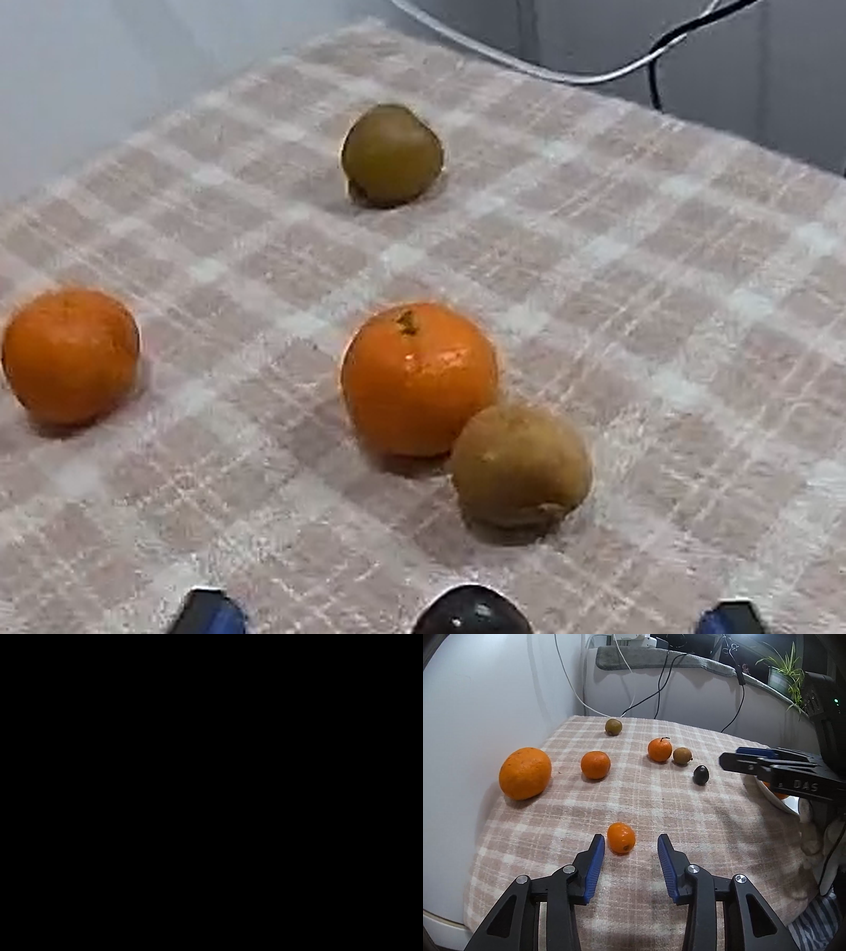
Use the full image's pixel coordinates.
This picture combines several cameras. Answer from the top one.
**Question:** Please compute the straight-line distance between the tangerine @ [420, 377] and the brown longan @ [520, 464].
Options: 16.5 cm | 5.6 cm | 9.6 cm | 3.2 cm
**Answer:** 3.2 cm

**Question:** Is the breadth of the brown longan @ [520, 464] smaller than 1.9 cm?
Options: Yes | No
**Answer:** No

